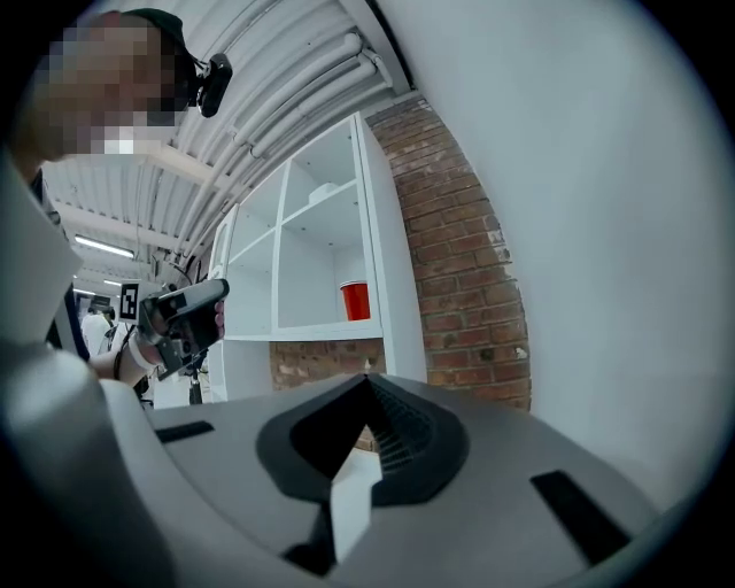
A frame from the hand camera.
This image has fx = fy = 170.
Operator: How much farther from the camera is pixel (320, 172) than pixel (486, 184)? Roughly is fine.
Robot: ~14 cm
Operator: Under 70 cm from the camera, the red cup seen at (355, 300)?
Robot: yep
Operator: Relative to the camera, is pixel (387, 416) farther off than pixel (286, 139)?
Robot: nope
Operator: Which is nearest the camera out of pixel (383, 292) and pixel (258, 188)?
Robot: pixel (383, 292)
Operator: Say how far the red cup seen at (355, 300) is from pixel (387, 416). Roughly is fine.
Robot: ~28 cm
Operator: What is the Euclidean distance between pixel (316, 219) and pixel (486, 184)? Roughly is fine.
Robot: ~57 cm
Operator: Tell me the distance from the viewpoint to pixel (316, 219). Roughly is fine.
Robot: ~46 cm
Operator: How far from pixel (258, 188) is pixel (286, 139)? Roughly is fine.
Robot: ~74 cm
